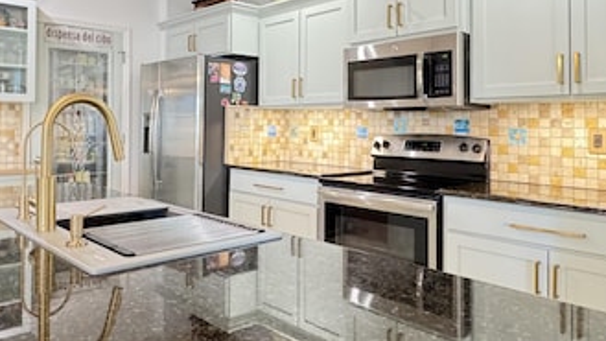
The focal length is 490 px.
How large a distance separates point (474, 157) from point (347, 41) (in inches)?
40.4

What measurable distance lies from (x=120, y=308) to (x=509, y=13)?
8.11ft

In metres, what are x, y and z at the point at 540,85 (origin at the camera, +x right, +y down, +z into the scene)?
(1.10, -0.42, 2.53)

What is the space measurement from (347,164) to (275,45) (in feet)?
3.50

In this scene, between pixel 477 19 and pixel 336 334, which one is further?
pixel 477 19

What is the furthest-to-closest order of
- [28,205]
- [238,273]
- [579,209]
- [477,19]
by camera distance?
[477,19], [579,209], [28,205], [238,273]

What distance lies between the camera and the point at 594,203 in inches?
87.4

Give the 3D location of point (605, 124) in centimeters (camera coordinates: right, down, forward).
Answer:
(142, -24, 263)

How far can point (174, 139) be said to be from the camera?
12.8ft

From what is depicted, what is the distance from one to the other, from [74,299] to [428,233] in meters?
2.02

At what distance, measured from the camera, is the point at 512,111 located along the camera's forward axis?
2915 millimetres

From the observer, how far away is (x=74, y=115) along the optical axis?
3.78m

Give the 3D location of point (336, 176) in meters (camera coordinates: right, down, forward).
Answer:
(0.18, 0.02, 3.05)

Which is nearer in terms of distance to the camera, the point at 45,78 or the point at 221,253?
the point at 221,253

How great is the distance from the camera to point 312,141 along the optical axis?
3982mm

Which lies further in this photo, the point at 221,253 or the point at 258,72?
the point at 258,72

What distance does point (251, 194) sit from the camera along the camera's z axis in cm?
364

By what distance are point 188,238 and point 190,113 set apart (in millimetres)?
2641

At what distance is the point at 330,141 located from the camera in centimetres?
384

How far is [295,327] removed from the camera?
73 cm

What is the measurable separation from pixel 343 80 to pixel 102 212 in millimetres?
2109

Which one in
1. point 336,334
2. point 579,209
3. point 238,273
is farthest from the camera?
point 579,209

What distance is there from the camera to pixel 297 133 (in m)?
4.10
